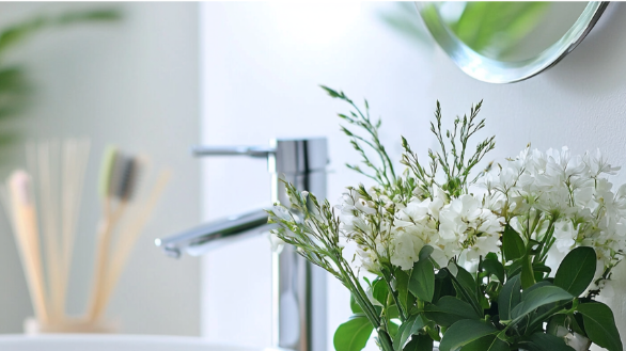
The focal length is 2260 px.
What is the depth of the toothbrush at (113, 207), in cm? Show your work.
Edges: (136, 155), (90, 321)
Real span across the line of sight ≈ 18.1 cm
Apparent span = √((136 - 90)² + (321 - 155)²) = 172 px
Depth = focal length · real span / apparent span = 2260 · 18.1 / 172 = 237.8 cm
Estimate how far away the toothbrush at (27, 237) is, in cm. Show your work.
Edges: (15, 170), (39, 323)
Real span across the line of sight ≈ 18.3 cm
Apparent span = √((39 - 15)² + (323 - 170)²) = 155 px
Depth = focal length · real span / apparent span = 2260 · 18.3 / 155 = 266.8 cm
